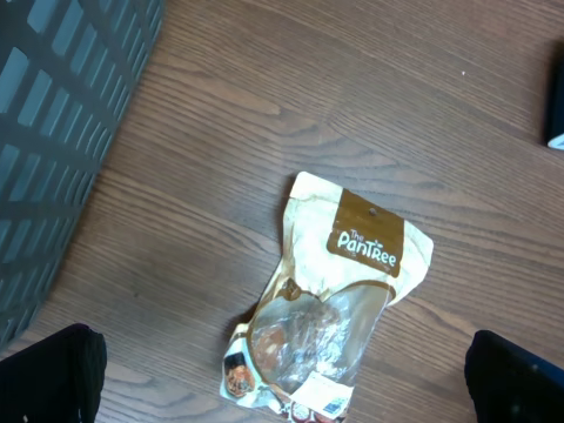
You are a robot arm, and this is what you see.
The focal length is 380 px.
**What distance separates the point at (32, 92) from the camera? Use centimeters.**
Roughly 17.7cm.

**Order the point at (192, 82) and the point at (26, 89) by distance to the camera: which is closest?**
The closer one is the point at (26, 89).

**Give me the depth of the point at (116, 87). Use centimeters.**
Depth: 29.5cm.

